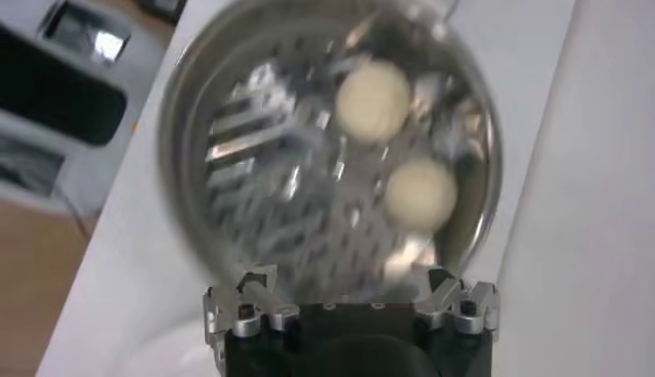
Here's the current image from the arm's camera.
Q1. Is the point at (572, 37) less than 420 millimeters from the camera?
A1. No

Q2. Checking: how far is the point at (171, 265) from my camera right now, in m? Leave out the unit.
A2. 0.449

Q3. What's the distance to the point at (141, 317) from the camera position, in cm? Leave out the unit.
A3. 44.0

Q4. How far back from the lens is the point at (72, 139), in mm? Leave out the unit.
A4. 864

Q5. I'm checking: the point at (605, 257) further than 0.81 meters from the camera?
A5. No

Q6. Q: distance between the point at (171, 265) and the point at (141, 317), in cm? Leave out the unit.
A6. 7.5

